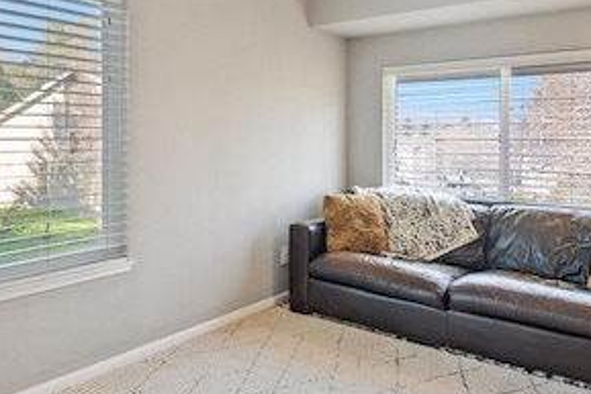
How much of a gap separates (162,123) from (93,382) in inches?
55.4

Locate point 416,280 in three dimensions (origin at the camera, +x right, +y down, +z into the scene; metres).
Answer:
(0.69, 0.47, 3.48)

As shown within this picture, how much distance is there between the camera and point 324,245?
3998 millimetres

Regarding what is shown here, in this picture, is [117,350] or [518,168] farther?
[518,168]

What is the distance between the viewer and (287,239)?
423 centimetres

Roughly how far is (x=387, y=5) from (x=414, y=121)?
1048 mm

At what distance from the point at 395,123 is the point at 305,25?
1126 millimetres

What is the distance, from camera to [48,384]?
106 inches

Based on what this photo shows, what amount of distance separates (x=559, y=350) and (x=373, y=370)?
3.06 ft

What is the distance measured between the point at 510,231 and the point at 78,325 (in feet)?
8.89

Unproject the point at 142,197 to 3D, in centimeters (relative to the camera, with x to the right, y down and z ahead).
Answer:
(-87, -1, 308)

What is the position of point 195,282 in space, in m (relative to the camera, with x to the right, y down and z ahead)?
(-0.63, 0.51, 3.49)

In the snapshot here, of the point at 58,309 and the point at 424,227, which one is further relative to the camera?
the point at 424,227

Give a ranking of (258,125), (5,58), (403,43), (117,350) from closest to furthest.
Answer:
1. (5,58)
2. (117,350)
3. (258,125)
4. (403,43)

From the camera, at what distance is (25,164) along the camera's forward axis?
2.53 m

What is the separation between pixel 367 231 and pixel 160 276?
1.47m

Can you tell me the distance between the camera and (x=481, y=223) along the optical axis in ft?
13.0

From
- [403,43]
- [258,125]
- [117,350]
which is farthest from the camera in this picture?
[403,43]

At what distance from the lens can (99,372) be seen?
292 cm

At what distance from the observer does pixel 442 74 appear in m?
4.44

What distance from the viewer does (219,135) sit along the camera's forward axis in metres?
3.54

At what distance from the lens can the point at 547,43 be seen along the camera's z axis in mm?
3991
